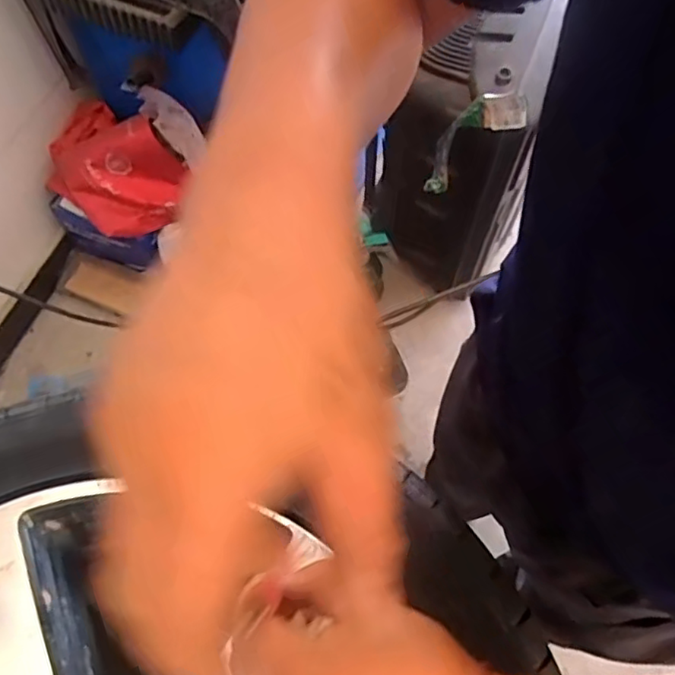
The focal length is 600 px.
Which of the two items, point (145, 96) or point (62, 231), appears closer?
point (145, 96)

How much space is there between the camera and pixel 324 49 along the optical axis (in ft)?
0.881

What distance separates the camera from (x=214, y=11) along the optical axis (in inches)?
40.02

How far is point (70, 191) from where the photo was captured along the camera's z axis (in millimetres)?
1383

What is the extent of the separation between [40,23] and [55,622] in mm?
1174

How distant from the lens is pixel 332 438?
0.162m

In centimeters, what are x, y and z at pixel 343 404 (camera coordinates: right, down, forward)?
(0.2, 1.8, 16.4)

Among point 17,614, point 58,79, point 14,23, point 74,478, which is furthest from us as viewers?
point 58,79

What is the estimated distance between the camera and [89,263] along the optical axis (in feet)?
5.104

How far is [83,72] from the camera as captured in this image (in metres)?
1.298

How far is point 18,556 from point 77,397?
12.6cm

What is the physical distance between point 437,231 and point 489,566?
0.844 metres

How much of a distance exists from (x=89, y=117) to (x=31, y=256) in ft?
1.210

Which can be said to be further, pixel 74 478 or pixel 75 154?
pixel 75 154

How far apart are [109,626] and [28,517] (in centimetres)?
24.3

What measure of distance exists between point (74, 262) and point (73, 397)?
1169 millimetres

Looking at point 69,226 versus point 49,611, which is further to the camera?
point 69,226

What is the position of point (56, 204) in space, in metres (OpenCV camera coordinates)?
(-0.666, -0.316, 1.434)

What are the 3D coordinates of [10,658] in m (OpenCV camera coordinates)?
(-0.226, 0.222, 0.418)

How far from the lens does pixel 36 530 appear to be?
18.25 inches

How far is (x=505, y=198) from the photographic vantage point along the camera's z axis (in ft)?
3.916

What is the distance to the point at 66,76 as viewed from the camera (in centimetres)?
128.0

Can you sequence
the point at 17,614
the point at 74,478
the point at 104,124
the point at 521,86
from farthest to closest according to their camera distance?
the point at 104,124, the point at 521,86, the point at 74,478, the point at 17,614
